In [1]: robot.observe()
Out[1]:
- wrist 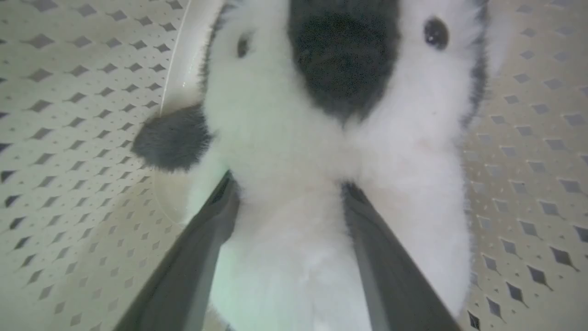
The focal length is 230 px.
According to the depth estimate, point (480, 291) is 12.6 cm from the camera.
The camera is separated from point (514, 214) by 12.0 cm.
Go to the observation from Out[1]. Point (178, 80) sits 15.0 cm from the camera.
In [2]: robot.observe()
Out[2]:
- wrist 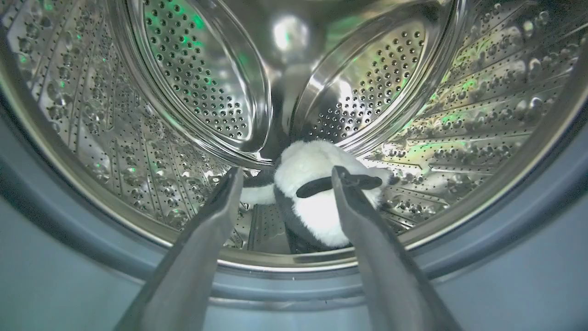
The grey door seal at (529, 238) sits 14.1 cm from the camera.
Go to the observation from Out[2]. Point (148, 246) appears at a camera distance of 16.0 cm.
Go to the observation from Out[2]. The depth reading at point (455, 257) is 16.7 cm.
